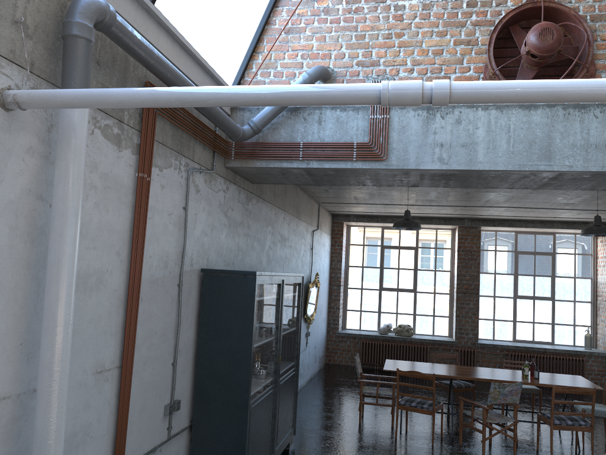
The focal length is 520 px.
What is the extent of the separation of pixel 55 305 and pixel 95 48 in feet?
5.56

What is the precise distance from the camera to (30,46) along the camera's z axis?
9.25ft

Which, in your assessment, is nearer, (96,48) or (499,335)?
(96,48)

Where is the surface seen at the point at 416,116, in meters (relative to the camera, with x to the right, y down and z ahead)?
(1.17, -1.14, 5.41)

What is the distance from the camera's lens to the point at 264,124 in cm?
554

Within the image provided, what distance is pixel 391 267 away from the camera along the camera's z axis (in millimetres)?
14304

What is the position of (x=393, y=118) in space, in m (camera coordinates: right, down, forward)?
(0.94, -1.13, 5.46)

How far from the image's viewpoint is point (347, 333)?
1351cm

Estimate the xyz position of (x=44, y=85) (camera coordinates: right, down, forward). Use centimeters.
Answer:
(-145, -80, 293)

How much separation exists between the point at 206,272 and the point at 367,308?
975 centimetres

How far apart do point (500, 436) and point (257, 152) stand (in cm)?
574

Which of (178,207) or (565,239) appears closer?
(178,207)

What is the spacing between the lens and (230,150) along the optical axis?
5.78 m

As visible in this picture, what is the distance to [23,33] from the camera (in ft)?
9.09

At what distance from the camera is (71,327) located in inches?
110

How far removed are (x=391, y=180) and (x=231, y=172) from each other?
1850 millimetres

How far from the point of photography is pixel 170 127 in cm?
448

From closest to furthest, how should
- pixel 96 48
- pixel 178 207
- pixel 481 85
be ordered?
1. pixel 481 85
2. pixel 96 48
3. pixel 178 207

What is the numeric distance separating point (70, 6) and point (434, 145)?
3.61 m

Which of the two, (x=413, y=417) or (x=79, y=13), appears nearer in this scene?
(x=79, y=13)

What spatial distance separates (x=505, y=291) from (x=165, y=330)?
1124cm

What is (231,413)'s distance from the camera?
4.96 meters

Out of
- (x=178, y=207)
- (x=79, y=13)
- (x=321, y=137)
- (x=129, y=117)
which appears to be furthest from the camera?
(x=321, y=137)
